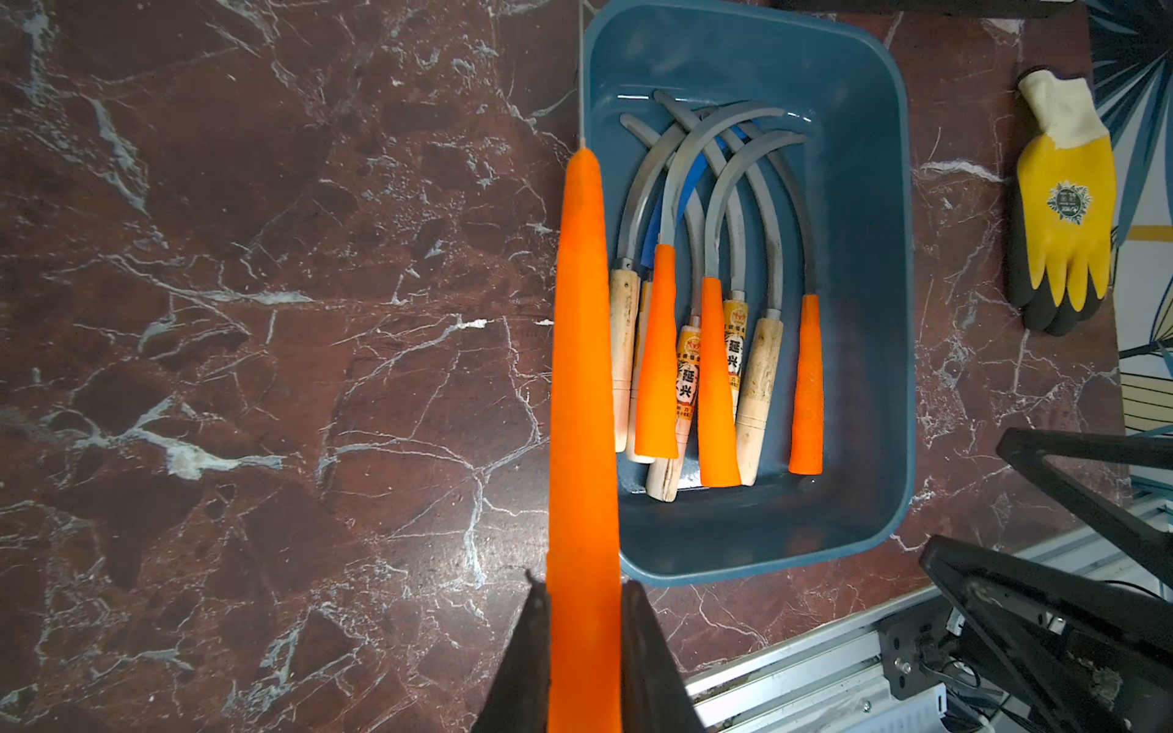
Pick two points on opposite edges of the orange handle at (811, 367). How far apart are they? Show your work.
Physical span ≈ 14.6 cm
Edge pixels: (805, 475), (816, 295)
Span in the image = √((816 − 805)² + (475 − 295)²) = 180 px
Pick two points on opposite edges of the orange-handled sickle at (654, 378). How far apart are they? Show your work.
Physical span ≈ 12.7 cm
Edge pixels: (653, 269), (656, 457)
Span in the image = √((656 − 653)² + (457 − 269)²) = 188 px
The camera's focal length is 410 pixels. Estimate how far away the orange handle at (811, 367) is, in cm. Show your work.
Depth = focal length × physical span ÷ span in the image = 410 × 14.6 ÷ 180 = 33.3 cm
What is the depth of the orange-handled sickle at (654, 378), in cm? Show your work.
Depth = focal length × physical span ÷ span in the image = 410 × 12.7 ÷ 188 = 27.7 cm
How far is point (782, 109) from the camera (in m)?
0.35
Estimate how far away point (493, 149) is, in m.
0.31
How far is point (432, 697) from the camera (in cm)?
30.2
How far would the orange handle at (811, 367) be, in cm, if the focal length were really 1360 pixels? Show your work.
Depth = focal length × physical span ÷ span in the image = 1360 × 14.6 ÷ 180 = 110.3 cm
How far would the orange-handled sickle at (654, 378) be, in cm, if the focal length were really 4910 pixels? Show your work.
Depth = focal length × physical span ÷ span in the image = 4910 × 12.7 ÷ 188 = 331.7 cm
